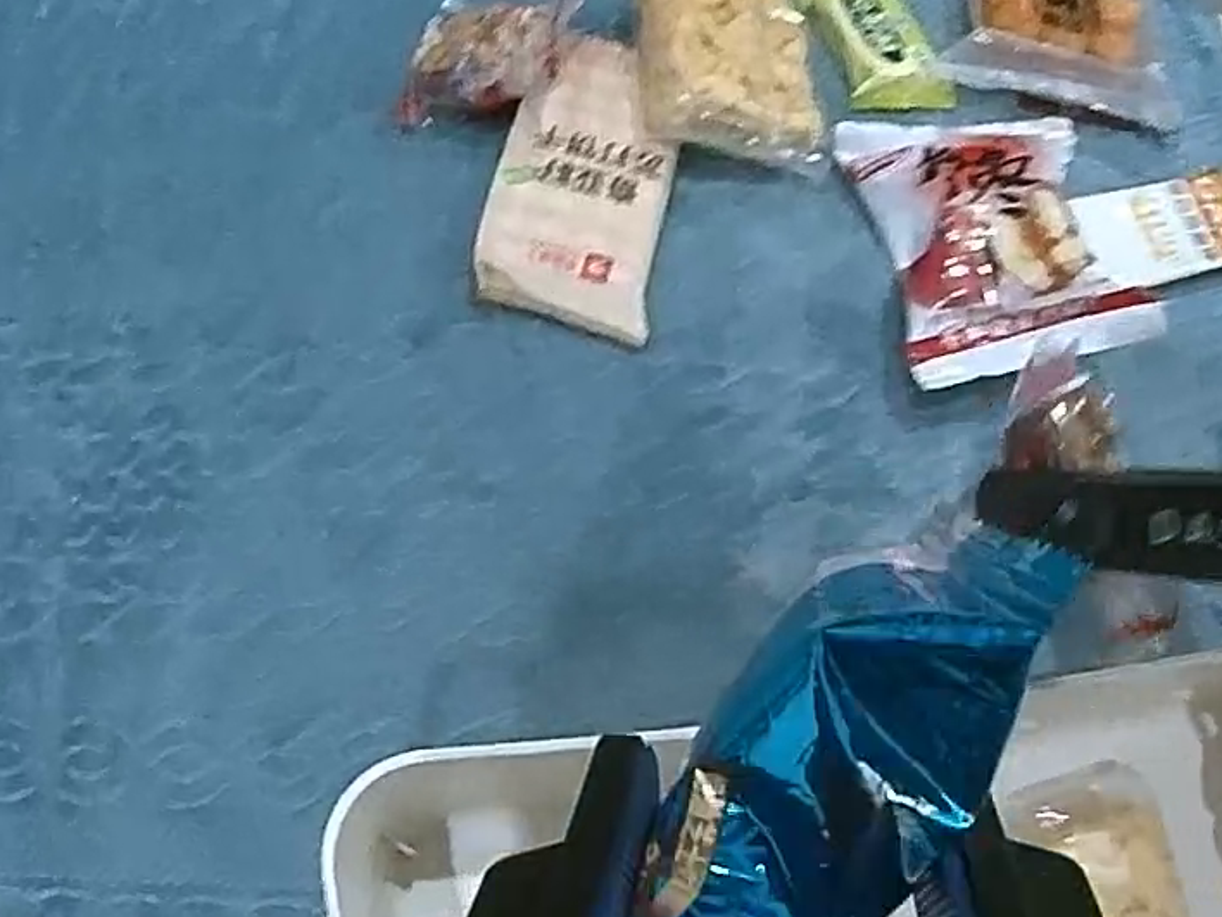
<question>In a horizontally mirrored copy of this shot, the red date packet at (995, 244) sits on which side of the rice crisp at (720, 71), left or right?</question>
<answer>left</answer>
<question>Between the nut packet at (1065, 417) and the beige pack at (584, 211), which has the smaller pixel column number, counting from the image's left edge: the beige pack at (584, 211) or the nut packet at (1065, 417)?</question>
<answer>the beige pack</answer>
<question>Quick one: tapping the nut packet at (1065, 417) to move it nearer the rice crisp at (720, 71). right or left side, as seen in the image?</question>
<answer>right</answer>
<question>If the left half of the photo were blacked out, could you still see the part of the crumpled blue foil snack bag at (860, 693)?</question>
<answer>yes</answer>
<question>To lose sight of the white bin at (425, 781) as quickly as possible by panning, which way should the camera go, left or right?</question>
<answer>right</answer>
